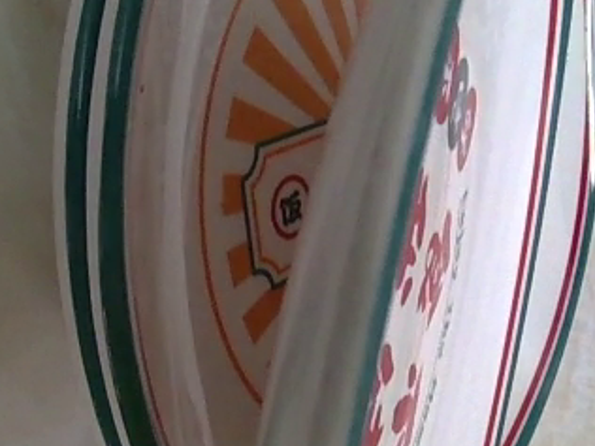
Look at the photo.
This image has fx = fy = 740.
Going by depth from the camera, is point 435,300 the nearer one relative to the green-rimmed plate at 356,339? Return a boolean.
false
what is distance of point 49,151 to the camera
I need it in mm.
117 mm
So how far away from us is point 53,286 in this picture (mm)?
120 mm
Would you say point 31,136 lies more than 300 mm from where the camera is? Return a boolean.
false
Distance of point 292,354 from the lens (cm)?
6.4 cm
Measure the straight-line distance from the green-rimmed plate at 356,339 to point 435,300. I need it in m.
0.098 m
